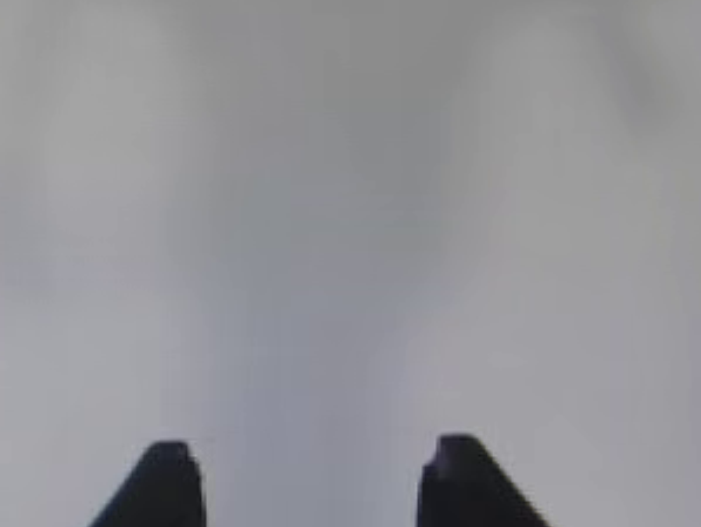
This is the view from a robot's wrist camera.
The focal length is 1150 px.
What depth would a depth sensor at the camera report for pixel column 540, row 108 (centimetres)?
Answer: roughly 28.8 centimetres
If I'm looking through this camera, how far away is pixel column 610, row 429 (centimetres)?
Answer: roughly 29.2 centimetres
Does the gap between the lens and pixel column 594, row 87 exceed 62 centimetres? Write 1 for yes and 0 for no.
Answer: 0
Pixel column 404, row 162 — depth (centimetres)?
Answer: roughly 29.3 centimetres
